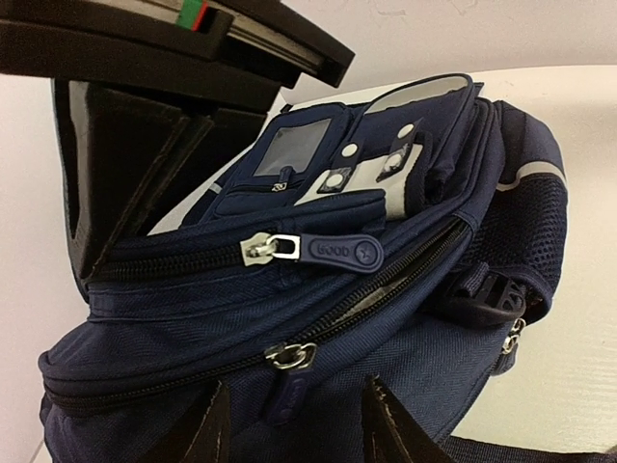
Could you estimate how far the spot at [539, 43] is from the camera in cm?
32.4
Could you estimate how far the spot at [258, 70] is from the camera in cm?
7.6
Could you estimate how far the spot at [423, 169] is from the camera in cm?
19.2
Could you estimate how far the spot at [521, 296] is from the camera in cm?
13.4
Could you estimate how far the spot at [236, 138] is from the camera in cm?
8.6
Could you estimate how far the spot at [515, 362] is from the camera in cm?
15.4
